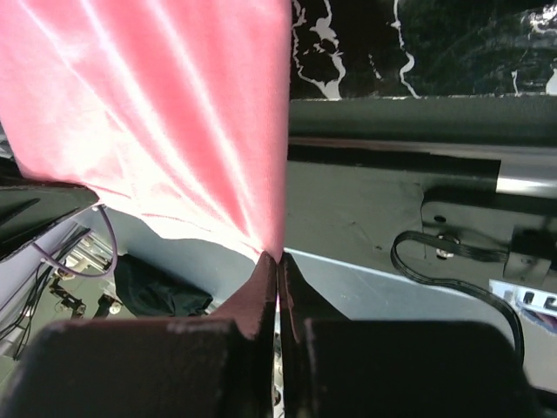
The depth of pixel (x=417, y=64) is 0.130m.
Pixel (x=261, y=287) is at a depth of 0.098m.
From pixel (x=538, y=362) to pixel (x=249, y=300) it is 0.313m.
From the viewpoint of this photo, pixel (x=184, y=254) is 0.569m away.
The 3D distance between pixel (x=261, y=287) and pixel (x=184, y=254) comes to 0.499m.
